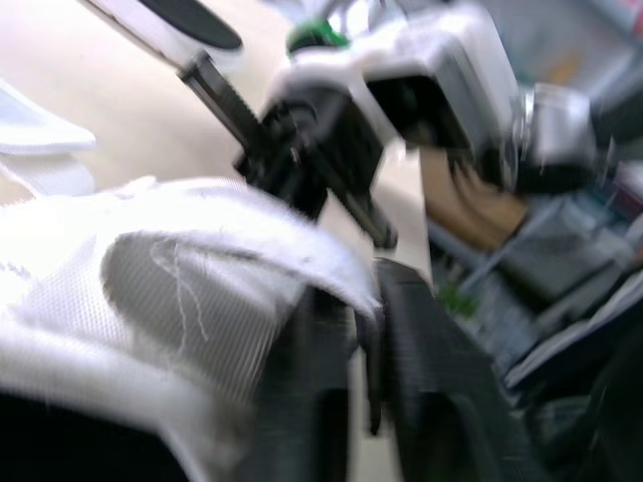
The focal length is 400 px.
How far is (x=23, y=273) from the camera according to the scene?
67mm

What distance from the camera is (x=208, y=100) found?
5.60 inches

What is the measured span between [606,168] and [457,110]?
0.226 m

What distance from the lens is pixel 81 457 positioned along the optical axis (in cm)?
7.2

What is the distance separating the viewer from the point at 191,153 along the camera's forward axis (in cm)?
22.0

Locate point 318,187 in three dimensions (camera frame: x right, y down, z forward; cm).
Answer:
(-0.1, -2.2, 16.4)

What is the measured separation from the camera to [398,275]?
0.078 metres

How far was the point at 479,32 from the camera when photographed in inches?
4.79

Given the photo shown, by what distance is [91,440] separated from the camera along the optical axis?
71 mm

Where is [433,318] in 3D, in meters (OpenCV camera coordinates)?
(0.020, 0.014, 0.069)

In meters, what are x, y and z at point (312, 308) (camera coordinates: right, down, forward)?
(-0.002, 0.012, 0.069)

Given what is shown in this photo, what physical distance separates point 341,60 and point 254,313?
118 mm

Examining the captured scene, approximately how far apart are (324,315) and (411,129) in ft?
0.350

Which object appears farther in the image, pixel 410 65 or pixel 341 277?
pixel 410 65

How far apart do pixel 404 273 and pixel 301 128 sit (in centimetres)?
9.3

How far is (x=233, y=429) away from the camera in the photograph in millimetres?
64

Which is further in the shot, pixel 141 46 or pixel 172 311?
pixel 141 46

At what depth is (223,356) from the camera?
7.0cm

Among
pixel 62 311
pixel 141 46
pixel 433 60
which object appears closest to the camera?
pixel 62 311

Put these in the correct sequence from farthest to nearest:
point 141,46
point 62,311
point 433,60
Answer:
point 141,46 → point 433,60 → point 62,311

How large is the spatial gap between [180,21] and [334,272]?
0.295 m

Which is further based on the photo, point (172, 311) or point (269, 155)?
point (269, 155)
